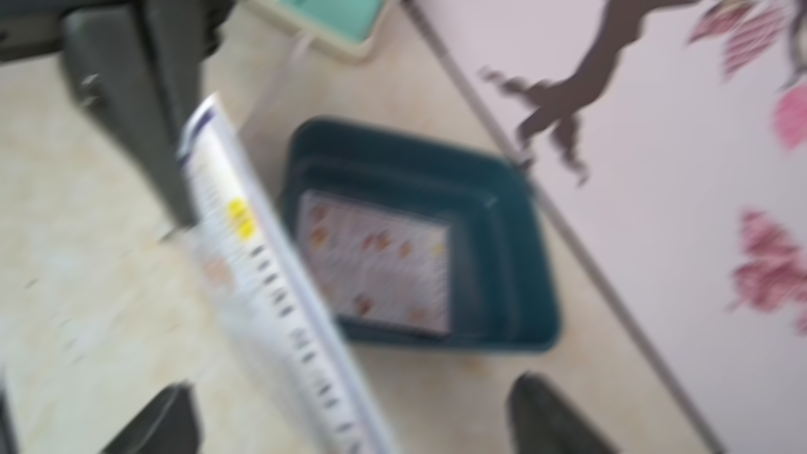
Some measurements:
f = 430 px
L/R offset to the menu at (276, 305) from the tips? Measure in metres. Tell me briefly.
Looks like 0.029 m left.

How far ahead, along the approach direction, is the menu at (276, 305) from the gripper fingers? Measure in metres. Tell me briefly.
Around 0.051 m forward.

